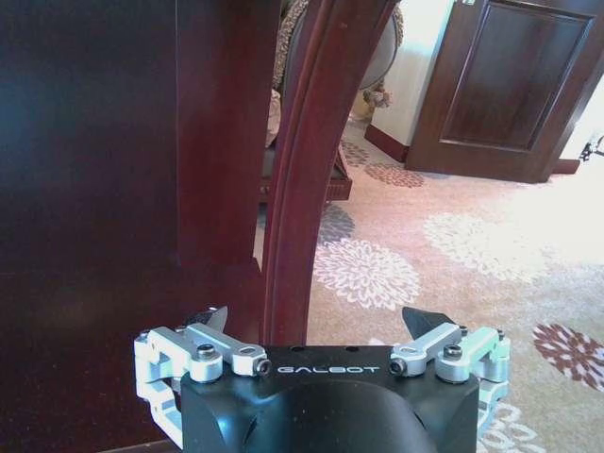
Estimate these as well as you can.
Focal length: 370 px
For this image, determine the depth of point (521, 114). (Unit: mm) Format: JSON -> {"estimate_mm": 1846}
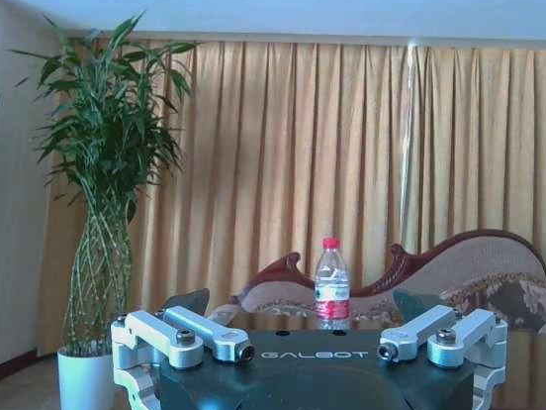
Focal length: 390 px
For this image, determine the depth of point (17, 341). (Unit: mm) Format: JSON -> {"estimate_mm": 2585}
